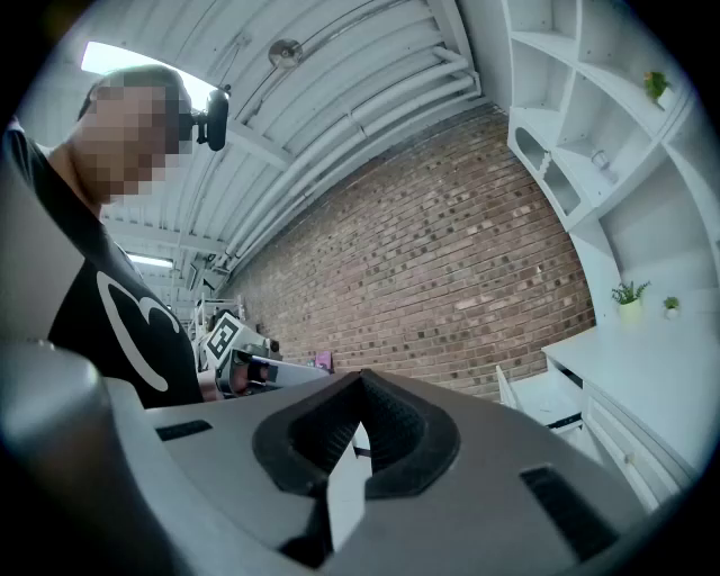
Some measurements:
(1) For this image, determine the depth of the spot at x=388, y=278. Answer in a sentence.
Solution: The estimated depth of the spot at x=388, y=278 from the camera is 4.0 feet.
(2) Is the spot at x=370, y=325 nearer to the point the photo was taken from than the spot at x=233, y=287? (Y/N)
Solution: Y
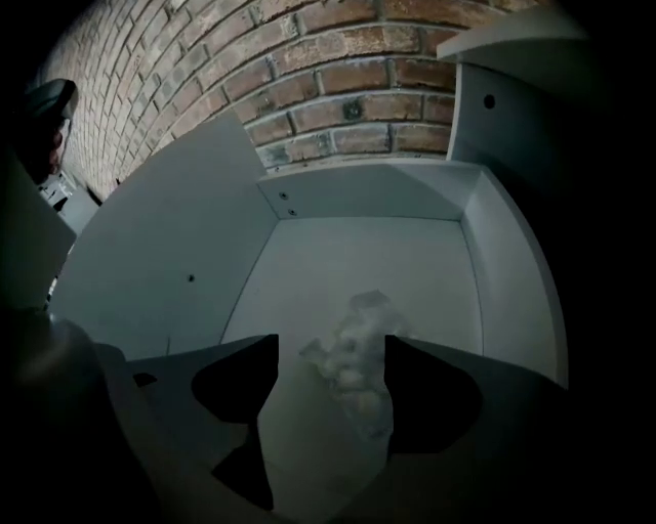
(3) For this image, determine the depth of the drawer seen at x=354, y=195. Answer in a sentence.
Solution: The estimated depth of the drawer seen at x=354, y=195 from the camera is 0.6 feet.
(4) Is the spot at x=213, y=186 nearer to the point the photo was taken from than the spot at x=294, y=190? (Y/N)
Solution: Y
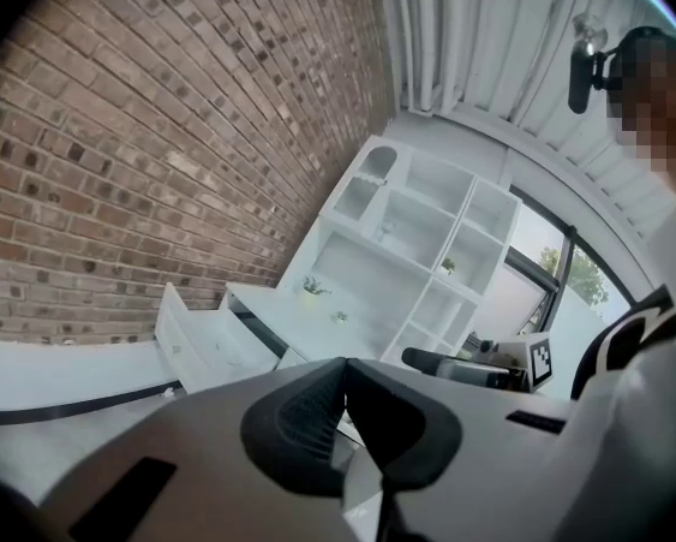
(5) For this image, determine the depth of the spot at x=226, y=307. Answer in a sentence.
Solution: The estimated depth of the spot at x=226, y=307 from the camera is 2.5 feet.
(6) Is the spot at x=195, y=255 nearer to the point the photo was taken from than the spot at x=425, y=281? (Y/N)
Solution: Y
